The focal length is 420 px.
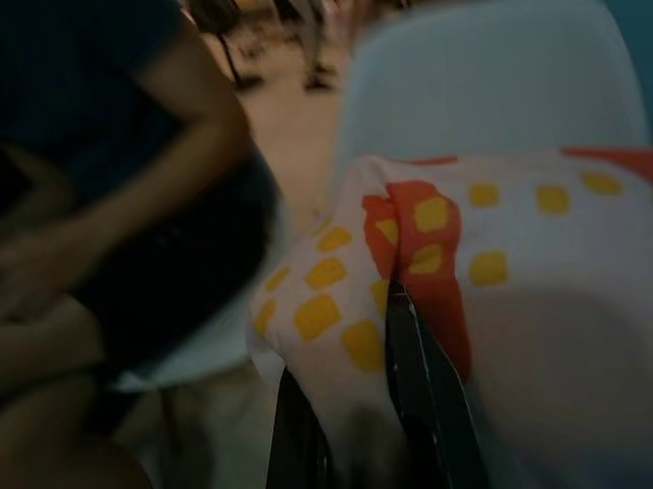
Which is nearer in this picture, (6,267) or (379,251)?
(379,251)

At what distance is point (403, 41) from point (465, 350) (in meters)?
0.378

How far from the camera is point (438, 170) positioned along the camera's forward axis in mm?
113

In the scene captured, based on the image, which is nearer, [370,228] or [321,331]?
[321,331]

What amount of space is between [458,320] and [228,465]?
3.107 ft

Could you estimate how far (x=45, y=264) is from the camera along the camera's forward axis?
0.445 metres

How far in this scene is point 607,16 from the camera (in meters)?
0.362

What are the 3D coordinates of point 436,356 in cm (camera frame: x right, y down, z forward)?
(1.8, 1.9, 7.0)

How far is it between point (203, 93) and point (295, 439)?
0.538 m

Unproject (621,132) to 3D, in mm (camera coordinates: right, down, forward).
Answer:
(279, -104, 388)

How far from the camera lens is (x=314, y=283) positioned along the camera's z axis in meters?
0.078

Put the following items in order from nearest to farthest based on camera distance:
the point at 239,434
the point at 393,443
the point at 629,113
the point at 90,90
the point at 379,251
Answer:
the point at 393,443 → the point at 379,251 → the point at 629,113 → the point at 90,90 → the point at 239,434

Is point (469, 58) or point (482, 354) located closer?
point (482, 354)

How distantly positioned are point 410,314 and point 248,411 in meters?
0.995

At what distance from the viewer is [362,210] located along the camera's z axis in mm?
97

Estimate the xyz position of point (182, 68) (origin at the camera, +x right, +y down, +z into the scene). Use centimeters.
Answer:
(-17.9, -21.4, 50.5)

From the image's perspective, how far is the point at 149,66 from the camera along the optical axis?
0.493 metres

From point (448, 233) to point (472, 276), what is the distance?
0.012m

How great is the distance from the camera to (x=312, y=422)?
0.064m

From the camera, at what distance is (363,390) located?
0.065 m

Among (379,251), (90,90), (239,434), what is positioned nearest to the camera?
(379,251)

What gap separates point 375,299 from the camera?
3.01 inches

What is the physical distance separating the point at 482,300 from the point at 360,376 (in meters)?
0.044
